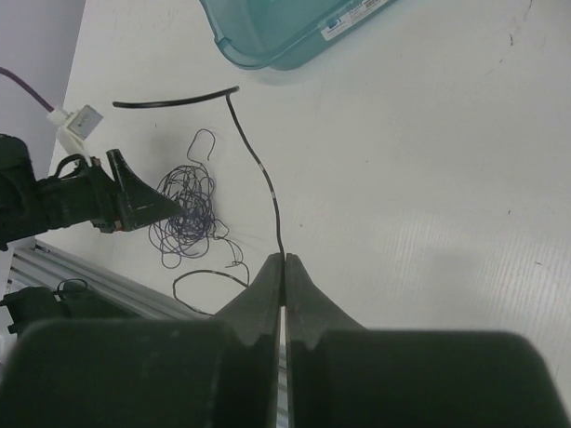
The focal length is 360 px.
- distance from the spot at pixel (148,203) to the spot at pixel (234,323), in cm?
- The distance separating the spot at pixel (148,203) and the spot at pixel (234,323) is roughly 42.2 centimeters.
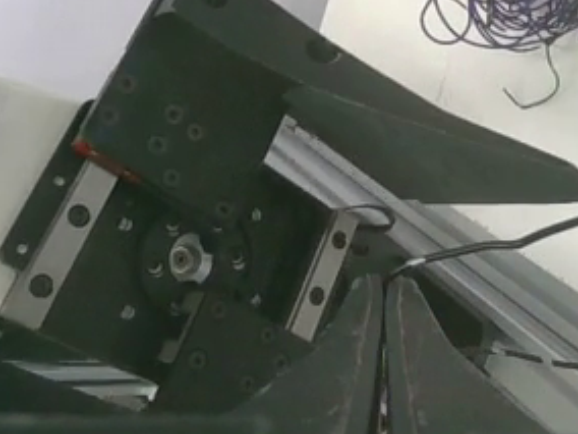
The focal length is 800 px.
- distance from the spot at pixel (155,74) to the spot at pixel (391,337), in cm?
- The distance separating the spot at pixel (155,74) and the spot at pixel (391,337) is roughly 12.3 centimeters.
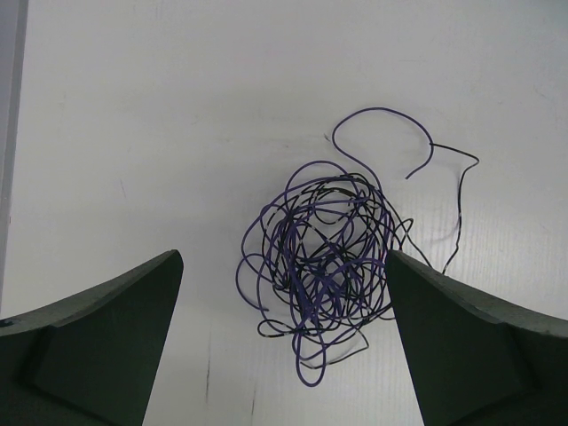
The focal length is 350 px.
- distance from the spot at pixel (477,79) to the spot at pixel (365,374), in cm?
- The distance separating the spot at pixel (477,79) and the spot at pixel (365,374) is roughly 24.8 centimeters.
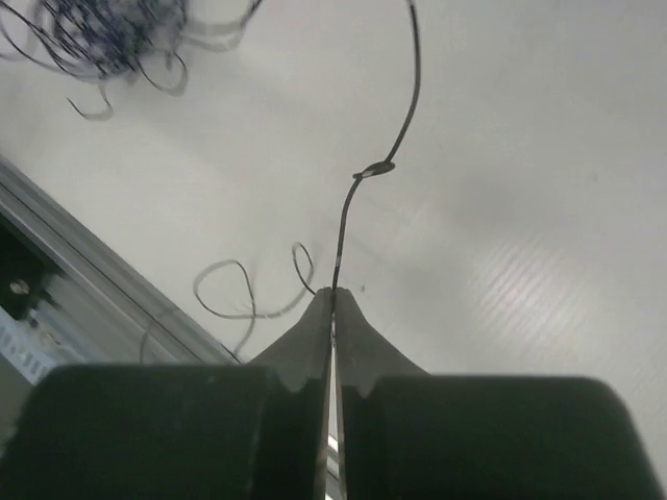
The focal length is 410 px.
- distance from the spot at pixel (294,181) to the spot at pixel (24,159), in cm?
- The distance separating the spot at pixel (294,181) and the spot at pixel (24,159) is roughly 28.2 centimeters.
